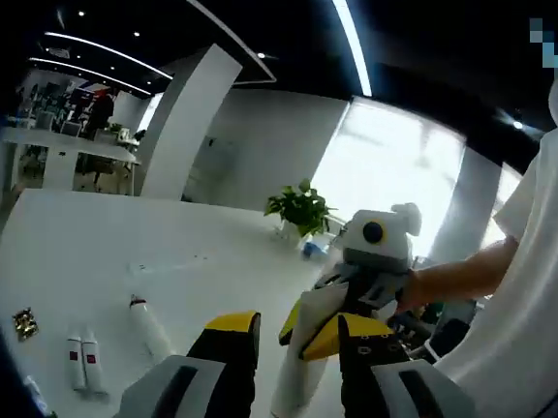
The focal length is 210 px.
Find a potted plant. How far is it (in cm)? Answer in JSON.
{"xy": [302, 207], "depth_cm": 113.0}
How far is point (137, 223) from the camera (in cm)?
55.9
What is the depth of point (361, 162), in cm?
244.1
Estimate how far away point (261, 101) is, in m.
2.898
